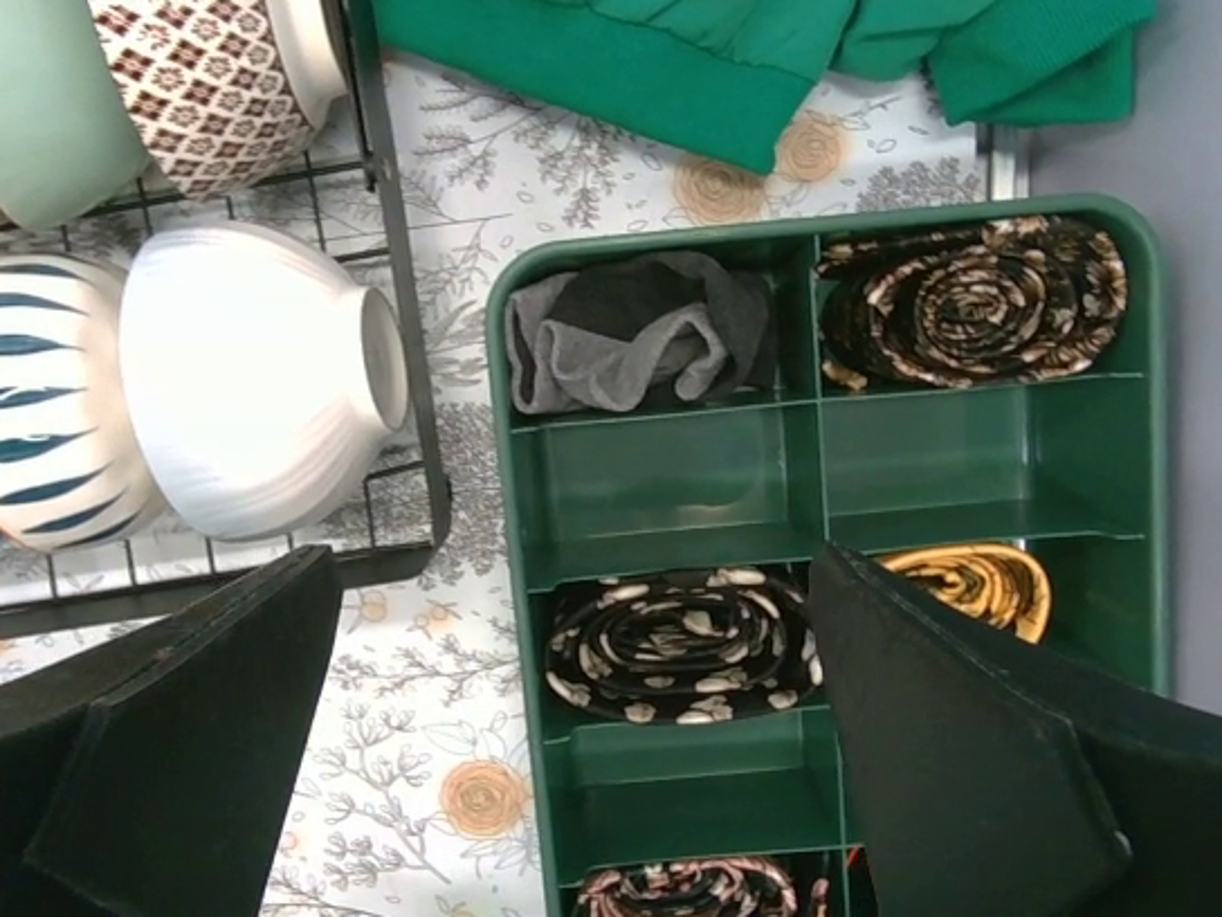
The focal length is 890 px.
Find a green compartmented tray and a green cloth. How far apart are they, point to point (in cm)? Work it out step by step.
Green compartmented tray: pixel (1052, 468), depth ≈ 37.7 cm
Green cloth: pixel (681, 23), depth ≈ 33.3 cm
Gap across the image ≈ 23.6 cm
Depth gap = 37.7 − 33.3 = 4.4 cm
Total distance = √(gap across the image² + depth gap²) = √(23.6² + 4.4²) = 24.0 cm
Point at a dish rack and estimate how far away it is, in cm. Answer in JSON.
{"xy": [391, 529], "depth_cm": 40.3}
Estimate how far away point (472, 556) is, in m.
0.404
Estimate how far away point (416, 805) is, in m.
0.419
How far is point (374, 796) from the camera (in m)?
0.419
